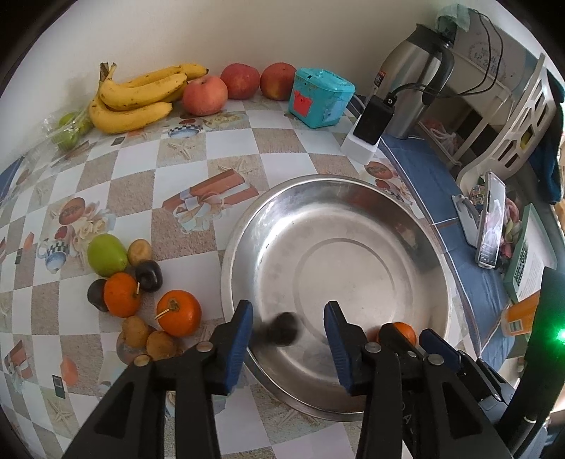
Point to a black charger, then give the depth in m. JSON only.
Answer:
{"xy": [373, 120], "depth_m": 0.241}

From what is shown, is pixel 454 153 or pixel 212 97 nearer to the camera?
pixel 212 97

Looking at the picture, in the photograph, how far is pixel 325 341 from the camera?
0.580 ft

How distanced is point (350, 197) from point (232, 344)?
0.20 m

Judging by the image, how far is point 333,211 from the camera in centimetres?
23.4

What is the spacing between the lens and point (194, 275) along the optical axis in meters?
0.18

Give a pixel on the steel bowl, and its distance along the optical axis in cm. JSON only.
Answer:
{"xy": [416, 219], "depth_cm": 22.0}

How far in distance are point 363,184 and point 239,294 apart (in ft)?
0.57

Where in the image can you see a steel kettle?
(413, 92)

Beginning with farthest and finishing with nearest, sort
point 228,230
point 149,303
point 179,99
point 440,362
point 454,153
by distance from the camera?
point 454,153
point 179,99
point 228,230
point 149,303
point 440,362

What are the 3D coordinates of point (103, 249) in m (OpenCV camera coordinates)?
(-0.156, 0.000, 0.137)

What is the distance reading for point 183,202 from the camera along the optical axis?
0.679 feet

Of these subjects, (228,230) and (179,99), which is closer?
(228,230)

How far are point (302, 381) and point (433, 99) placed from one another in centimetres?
43.8

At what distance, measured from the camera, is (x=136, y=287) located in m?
0.14

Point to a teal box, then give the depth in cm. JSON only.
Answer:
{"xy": [320, 97], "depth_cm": 25.6}

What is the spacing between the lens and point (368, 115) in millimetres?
238

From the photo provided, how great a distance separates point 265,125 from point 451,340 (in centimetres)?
39.6

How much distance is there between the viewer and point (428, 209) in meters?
0.29

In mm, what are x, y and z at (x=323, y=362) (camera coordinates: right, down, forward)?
(33, 99, 168)

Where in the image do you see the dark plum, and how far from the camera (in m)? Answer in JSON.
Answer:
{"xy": [283, 328], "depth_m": 0.175}

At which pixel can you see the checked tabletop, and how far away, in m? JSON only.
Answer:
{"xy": [117, 177], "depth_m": 0.202}

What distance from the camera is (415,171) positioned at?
1.071 feet
